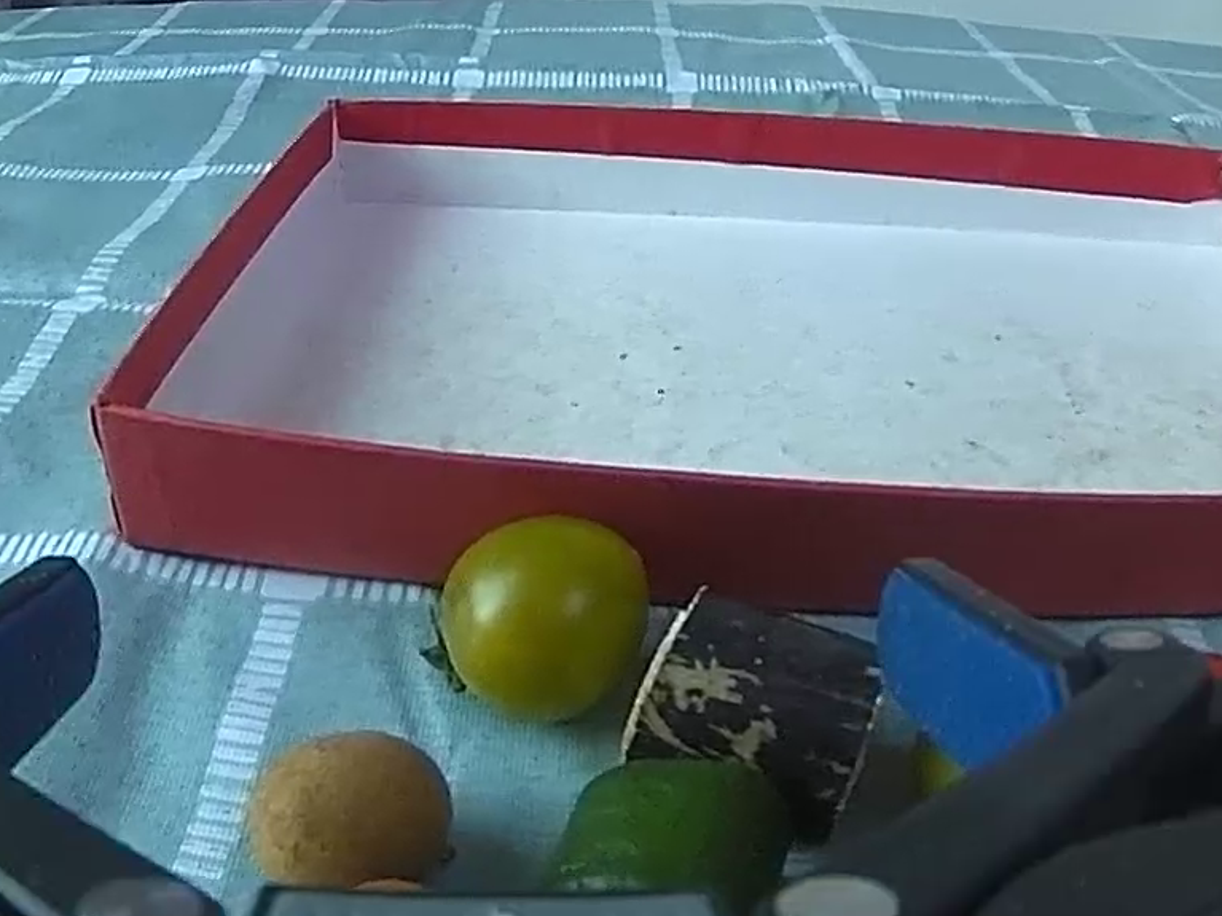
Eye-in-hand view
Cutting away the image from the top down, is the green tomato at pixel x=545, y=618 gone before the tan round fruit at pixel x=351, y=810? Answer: yes
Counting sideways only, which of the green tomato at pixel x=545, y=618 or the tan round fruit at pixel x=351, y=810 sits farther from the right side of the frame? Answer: the tan round fruit
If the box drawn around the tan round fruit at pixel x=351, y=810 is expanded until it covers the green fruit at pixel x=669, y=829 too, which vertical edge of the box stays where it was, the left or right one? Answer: left
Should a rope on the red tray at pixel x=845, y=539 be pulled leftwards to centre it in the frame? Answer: yes
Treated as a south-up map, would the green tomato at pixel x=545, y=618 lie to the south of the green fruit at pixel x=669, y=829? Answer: yes
